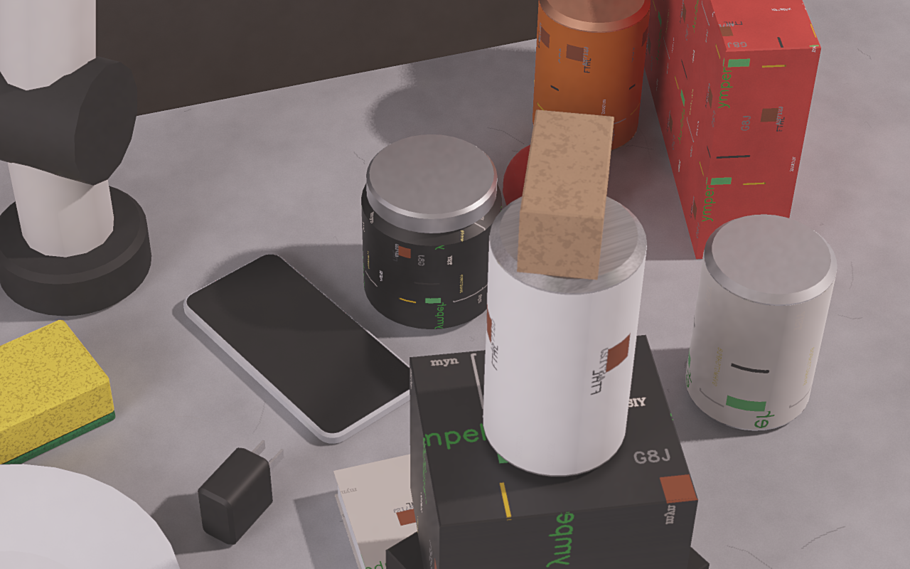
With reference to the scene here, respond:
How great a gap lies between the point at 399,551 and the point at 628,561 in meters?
0.133

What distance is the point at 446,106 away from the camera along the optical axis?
49.71 inches

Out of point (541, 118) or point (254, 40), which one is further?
point (254, 40)

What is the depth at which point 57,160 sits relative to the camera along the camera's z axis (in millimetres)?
1018

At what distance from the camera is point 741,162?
1094 mm

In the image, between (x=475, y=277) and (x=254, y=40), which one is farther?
(x=254, y=40)

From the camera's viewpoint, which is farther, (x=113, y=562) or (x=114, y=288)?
(x=114, y=288)

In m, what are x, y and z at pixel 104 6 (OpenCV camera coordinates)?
(-0.304, -0.242, 1.543)

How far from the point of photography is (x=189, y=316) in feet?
3.605

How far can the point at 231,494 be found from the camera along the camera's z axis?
95.1cm

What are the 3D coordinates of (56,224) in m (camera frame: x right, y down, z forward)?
(-0.241, -0.036, 1.072)

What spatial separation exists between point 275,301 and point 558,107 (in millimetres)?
244

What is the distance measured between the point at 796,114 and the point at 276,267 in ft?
1.104

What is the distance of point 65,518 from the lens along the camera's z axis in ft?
3.180

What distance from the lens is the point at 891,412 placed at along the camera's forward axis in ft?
3.453

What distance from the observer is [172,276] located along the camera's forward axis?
1130mm

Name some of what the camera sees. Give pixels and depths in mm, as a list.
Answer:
- jar (429, 230): 1039 mm

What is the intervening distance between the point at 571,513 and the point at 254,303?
0.369 m
